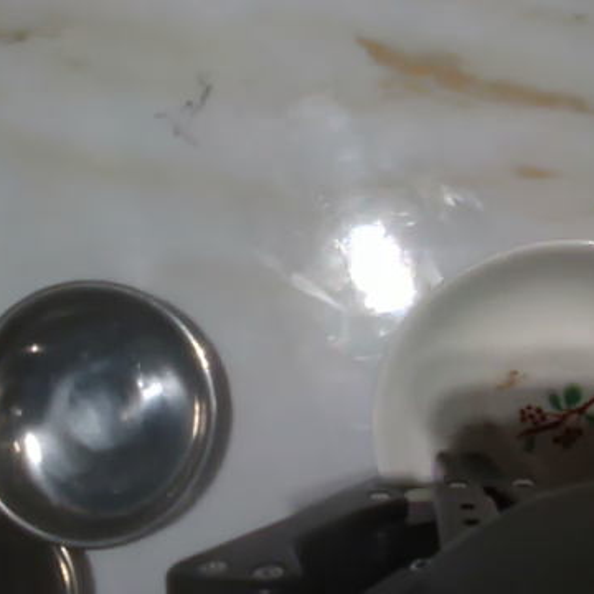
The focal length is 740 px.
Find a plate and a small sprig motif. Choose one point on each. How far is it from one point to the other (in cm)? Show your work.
Plate: pixel (573, 365), depth ≈ 20.7 cm
Small sprig motif: pixel (558, 421), depth ≈ 20.8 cm
Offset across the image ≈ 1.6 cm
Depth offset = 20.8 − 20.7 = 0.1 cm
Straight-line distance = √(offset across the image² + depth offset²) = √(1.6² + 0.1²) = 1.6 cm
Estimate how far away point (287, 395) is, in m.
0.23
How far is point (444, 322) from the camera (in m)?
0.20
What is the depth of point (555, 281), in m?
0.20
